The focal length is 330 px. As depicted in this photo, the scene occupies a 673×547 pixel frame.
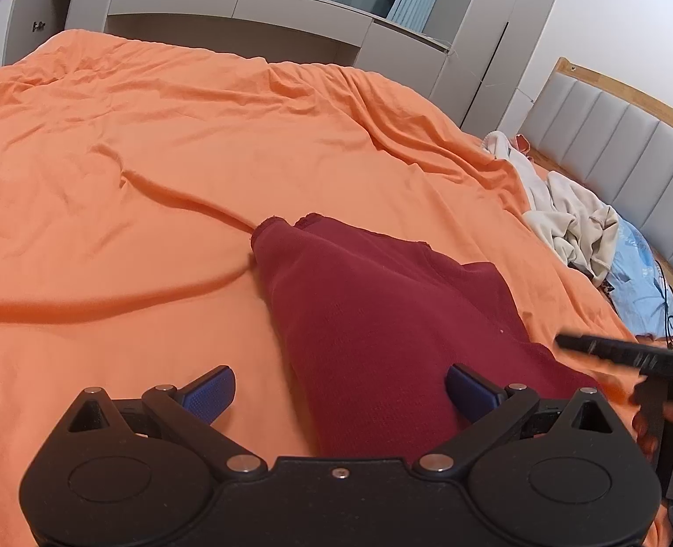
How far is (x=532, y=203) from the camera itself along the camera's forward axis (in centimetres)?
67.9

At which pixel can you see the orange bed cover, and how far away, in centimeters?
(161, 162), 35.2 centimeters

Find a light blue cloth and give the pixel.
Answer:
(640, 268)

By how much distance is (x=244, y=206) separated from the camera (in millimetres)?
332

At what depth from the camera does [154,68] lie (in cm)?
64.5

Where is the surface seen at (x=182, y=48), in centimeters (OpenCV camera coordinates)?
(-46.4, -68.5, 73.3)

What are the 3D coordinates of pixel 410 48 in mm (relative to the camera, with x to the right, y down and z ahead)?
(379, -1180, 1381)

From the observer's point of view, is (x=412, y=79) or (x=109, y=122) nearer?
(x=109, y=122)

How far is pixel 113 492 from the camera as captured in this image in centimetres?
4.2

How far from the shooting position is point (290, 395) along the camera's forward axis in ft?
0.648

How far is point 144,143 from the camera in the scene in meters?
0.387

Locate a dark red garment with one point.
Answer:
(372, 320)

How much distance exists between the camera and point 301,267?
0.703 feet

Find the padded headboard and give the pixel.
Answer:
(623, 149)

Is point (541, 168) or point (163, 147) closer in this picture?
point (163, 147)

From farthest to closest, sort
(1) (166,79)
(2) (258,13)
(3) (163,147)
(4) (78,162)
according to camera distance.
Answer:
(2) (258,13) > (1) (166,79) > (3) (163,147) > (4) (78,162)

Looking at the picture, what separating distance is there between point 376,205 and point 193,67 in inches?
25.54

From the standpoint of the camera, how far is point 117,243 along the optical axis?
9.81 inches

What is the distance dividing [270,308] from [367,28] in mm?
1635

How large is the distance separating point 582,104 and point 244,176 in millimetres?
1403

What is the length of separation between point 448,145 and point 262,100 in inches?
17.85
